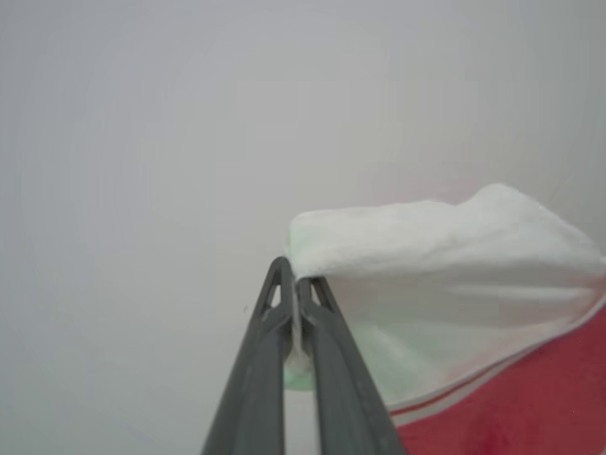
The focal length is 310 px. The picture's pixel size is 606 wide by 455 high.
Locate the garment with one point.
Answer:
(448,266)

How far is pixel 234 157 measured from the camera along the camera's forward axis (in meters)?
0.32

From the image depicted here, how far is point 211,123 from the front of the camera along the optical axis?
0.31m

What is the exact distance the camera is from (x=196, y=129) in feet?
1.02

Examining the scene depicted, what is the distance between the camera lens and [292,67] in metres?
0.32

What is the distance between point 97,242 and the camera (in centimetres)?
30.8

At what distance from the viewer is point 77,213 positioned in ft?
1.00

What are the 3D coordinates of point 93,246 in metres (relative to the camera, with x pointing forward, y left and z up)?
(0.308, 0.212, -0.019)

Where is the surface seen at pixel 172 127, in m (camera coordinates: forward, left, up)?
(0.309, 0.132, 0.102)

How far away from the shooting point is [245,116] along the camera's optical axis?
31.6 centimetres

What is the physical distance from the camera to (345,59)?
0.33m
